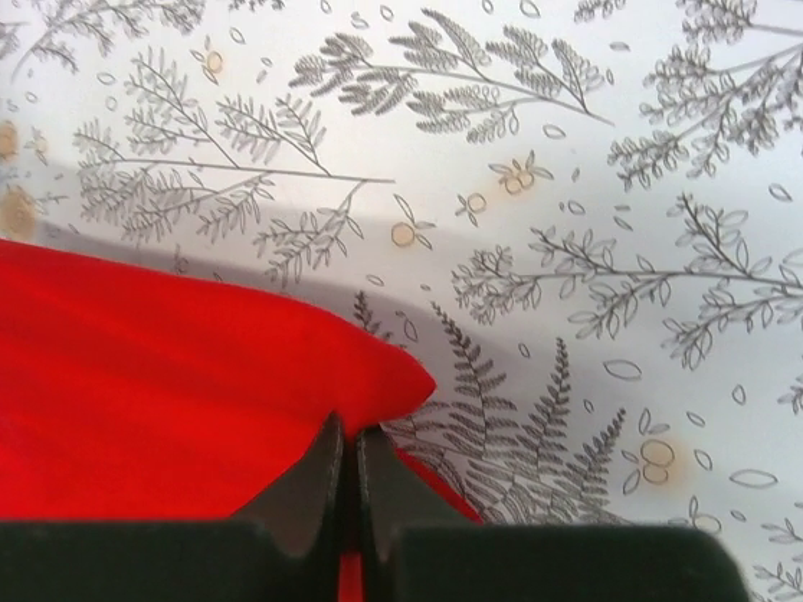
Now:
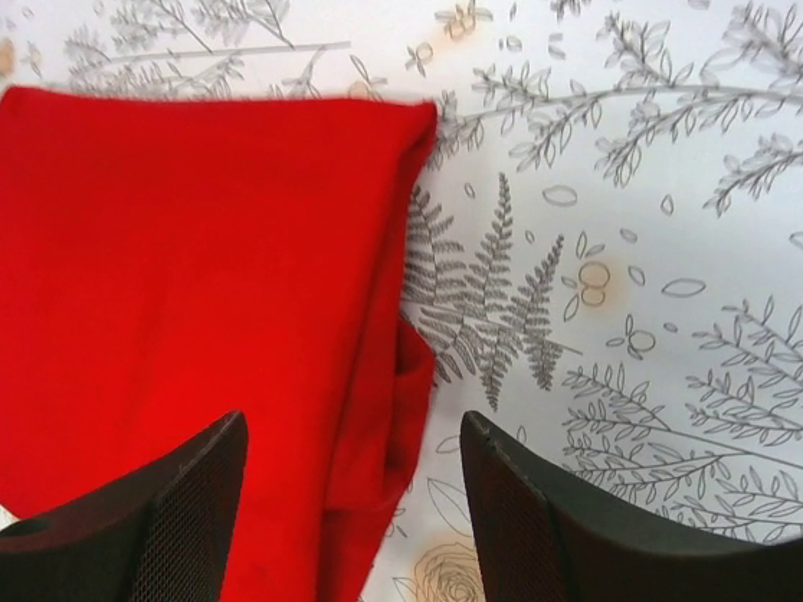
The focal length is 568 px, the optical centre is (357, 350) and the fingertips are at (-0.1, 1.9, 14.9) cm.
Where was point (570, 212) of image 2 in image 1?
[633, 387]
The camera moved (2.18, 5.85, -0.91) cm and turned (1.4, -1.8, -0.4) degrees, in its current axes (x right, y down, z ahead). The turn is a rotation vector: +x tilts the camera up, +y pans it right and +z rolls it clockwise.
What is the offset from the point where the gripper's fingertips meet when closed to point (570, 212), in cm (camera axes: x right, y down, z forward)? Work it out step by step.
Match in image 1: (633, 387)
Lens distortion: small
Without the rotation = (633, 387) rotated by (-1.4, 1.8, 0.4) degrees = (656, 404)
Disparity in y = 404 - 212 = 192 px
Pixels from centre = 404 - 350 = 54 px
Depth = (focal length * move down - pixels from centre * move ahead) / disparity = (568 * 5.85 - 54 * (-0.91)) / 192 = (3322.8 - (-49.14)) / 192 = 3371.94 / 192 = 17.6 cm
Right of the camera = (x - centre x) * depth / focal length = (570 - 357) * 17.6 / 568 = 6.6 cm
Down from the camera = (y - centre y) * depth / focal length = (212 - 350) * 17.6 / 568 = -4.3 cm
From the fingertips = (right, down, depth) - fingertips = (6.6, -4.3, 17.6) - (-0.1, 1.9, 14.9) = (6.7, -6.2, 2.7) cm
Between the fingers? no
